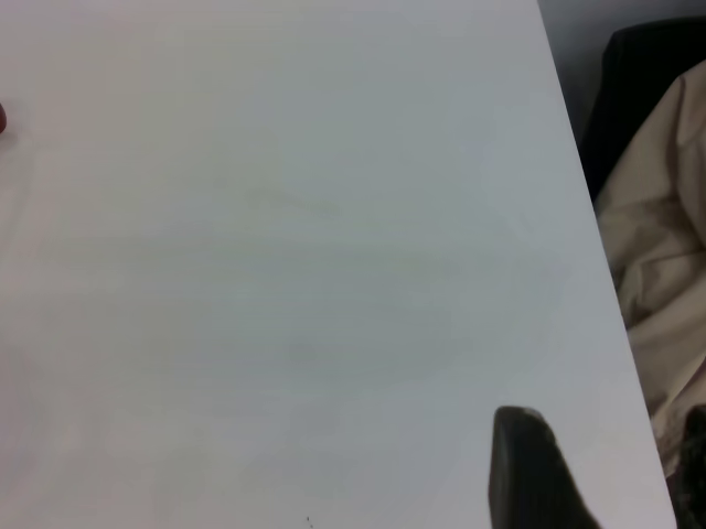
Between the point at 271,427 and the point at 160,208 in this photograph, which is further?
the point at 160,208

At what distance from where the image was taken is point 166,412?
1.430 ft

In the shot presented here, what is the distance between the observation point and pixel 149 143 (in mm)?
546

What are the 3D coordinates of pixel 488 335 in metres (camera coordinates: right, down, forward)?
(0.101, 0.047, 0.483)

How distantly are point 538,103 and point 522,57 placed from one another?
0.186 feet

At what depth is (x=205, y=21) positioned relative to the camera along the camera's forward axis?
623 mm

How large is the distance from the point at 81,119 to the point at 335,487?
360mm

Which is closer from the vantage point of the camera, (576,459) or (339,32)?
(576,459)

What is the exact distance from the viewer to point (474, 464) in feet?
1.43

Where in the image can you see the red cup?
(3, 119)

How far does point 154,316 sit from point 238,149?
6.35 inches

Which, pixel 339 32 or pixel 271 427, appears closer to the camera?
pixel 271 427

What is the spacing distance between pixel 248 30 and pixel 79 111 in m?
0.17

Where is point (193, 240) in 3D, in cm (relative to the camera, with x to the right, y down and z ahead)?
(-11.5, -2.2, 50.4)

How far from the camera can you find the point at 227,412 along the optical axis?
0.44m

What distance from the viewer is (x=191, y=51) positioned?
1.976 feet

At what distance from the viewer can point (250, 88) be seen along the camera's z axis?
1.923 feet

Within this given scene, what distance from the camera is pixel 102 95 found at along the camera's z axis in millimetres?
568
